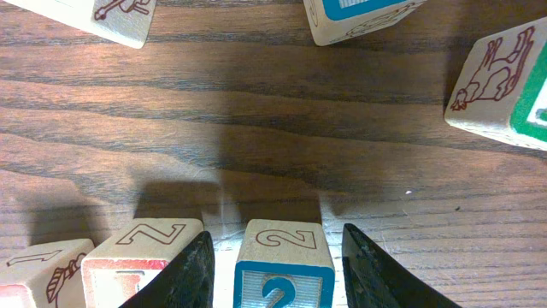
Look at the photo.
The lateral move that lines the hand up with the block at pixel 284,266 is 0.4 cm to the right.
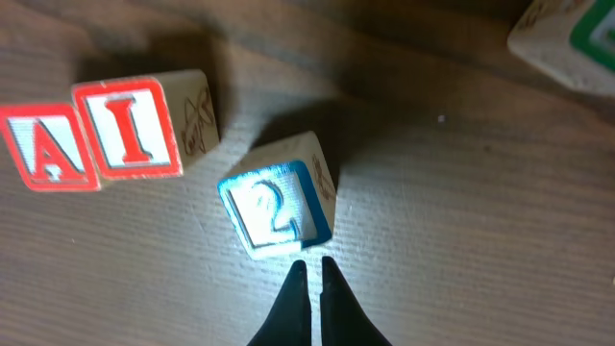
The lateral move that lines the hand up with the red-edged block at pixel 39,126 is 8.3 cm to the left.
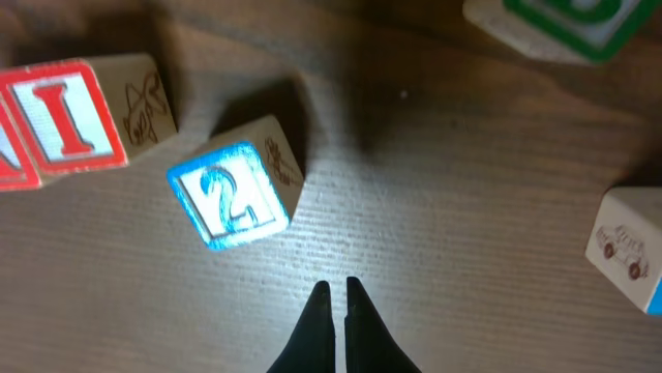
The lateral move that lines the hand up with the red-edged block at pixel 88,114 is 6.6 cm to the left.
